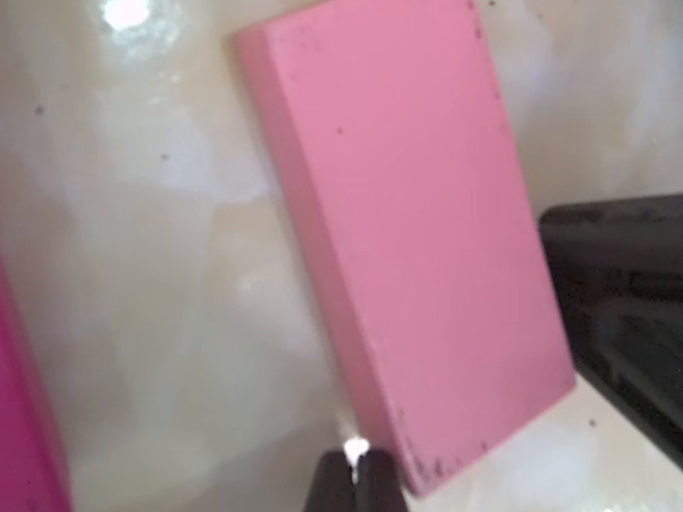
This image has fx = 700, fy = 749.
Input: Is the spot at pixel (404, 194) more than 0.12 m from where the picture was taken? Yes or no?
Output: No
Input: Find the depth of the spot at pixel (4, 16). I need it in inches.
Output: The spot at pixel (4, 16) sits about 3.0 in away.
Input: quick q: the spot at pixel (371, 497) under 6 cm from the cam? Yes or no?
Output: No
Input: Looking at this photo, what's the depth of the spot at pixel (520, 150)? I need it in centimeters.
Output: 10.9 cm or so.
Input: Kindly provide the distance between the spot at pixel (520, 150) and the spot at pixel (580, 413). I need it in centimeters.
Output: Looks like 4.4 cm.
